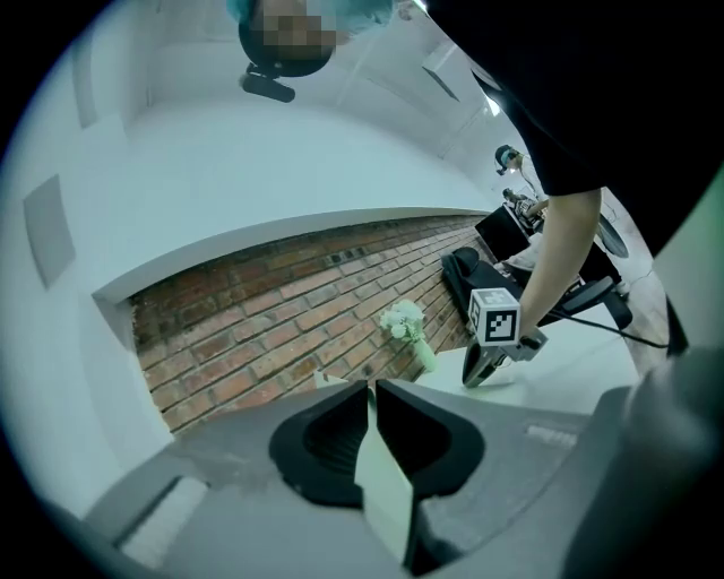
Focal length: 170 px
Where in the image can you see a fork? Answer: Not in this picture
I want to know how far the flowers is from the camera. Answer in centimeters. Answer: 52.2
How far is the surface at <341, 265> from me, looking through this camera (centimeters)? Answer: 65.4
